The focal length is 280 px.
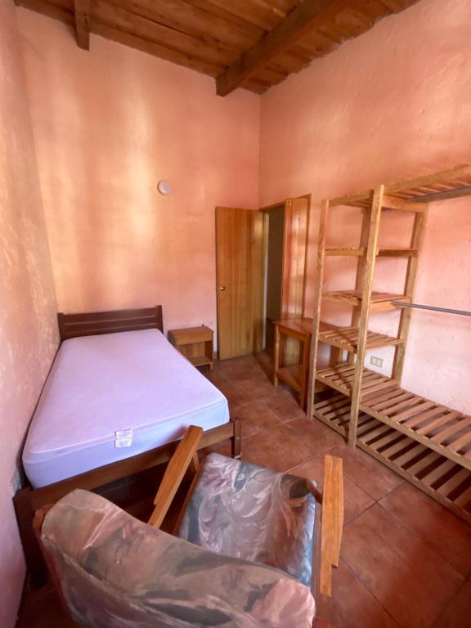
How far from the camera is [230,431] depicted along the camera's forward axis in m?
1.60

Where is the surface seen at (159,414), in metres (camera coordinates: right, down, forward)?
(-0.40, 0.53, 1.45)

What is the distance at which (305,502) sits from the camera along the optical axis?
3.50 ft

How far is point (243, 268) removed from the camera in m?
3.67

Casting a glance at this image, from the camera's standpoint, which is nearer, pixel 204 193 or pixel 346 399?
pixel 346 399

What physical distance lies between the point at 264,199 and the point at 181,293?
1659 mm

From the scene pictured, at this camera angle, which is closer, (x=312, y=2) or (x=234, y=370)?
(x=312, y=2)

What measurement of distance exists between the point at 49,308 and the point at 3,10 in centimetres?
203

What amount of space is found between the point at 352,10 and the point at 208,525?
3.39 metres

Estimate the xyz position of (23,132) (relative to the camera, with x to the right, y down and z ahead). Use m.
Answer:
(-1.59, -1.37, 2.07)

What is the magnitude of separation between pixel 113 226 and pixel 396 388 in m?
3.07

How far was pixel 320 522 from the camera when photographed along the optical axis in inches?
42.6

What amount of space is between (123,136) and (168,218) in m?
0.88

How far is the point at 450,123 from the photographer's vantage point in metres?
1.80

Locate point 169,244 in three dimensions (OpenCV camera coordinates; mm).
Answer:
(-772, -810, 3230)

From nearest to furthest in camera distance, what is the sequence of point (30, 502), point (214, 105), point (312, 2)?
1. point (30, 502)
2. point (312, 2)
3. point (214, 105)

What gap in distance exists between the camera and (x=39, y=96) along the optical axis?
2.41 meters

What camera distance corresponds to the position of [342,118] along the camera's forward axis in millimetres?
2484

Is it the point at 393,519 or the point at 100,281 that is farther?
the point at 100,281

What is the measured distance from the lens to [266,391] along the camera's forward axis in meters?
2.85

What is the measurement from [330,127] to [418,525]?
3095mm

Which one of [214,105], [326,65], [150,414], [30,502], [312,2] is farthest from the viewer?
[214,105]

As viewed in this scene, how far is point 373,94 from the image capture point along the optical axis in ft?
7.27
